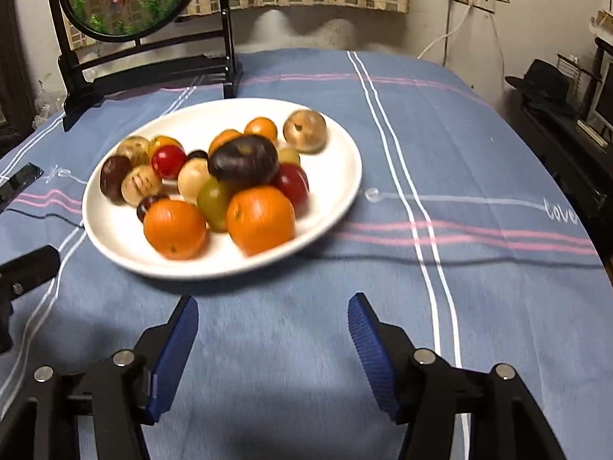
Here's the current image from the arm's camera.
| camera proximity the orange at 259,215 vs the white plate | the orange |
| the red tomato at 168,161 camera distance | 9 inches |
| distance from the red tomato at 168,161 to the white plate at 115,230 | 3 inches |
